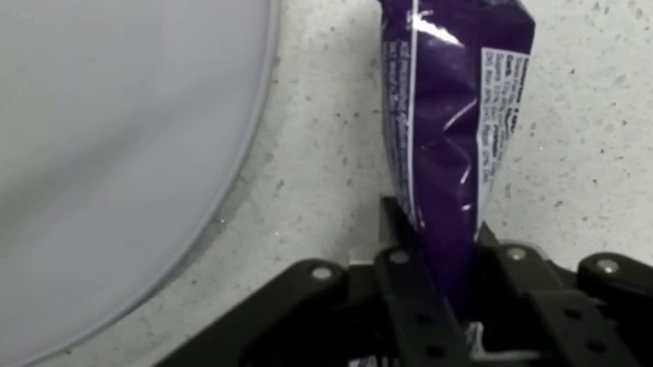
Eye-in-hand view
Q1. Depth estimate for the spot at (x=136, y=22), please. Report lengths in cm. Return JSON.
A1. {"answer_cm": 16.2}

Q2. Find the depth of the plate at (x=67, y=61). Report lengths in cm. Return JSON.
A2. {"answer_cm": 16.4}

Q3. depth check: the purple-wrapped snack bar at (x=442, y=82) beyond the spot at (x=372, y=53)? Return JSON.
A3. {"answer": false}

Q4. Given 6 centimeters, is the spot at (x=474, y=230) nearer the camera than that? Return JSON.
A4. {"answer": false}

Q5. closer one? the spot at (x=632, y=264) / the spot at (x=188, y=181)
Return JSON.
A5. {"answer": "spot at (x=632, y=264)"}

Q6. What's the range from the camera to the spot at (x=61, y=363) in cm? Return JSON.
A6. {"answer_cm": 20.2}

